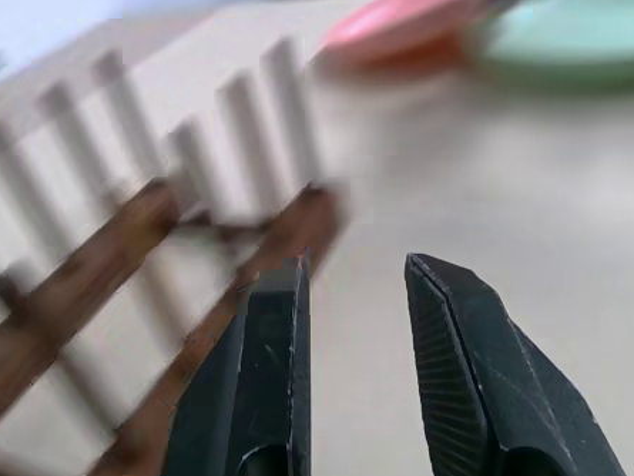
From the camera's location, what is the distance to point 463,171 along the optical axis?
0.986 ft

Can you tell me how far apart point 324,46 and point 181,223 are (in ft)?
0.841

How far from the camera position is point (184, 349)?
20.8 centimetres

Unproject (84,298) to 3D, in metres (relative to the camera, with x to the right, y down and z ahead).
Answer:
(-0.108, 0.028, 0.260)

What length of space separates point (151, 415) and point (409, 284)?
12.6 cm

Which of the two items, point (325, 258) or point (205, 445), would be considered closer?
point (205, 445)

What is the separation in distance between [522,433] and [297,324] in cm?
3.1

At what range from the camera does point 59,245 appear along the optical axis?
325 mm

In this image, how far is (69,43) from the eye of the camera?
2.419ft

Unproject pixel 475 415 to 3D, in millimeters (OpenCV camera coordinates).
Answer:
(18, 20, 64)

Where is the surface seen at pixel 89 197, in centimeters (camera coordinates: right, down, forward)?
(-14.9, -2.7, 36.4)

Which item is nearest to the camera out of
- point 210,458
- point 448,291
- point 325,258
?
point 210,458

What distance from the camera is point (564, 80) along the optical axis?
1.149 feet

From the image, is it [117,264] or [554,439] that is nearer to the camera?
[554,439]

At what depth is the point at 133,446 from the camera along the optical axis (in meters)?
0.180

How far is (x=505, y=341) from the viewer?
0.234 feet

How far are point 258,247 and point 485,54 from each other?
0.233m

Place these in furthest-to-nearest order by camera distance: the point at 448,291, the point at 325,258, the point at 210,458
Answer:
the point at 325,258 → the point at 448,291 → the point at 210,458

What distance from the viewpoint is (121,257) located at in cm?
28.2

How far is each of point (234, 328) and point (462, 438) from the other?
0.032 metres

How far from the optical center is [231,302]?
0.227 metres

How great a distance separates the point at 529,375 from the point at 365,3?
1.861ft

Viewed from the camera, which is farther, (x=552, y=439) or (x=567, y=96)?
(x=567, y=96)
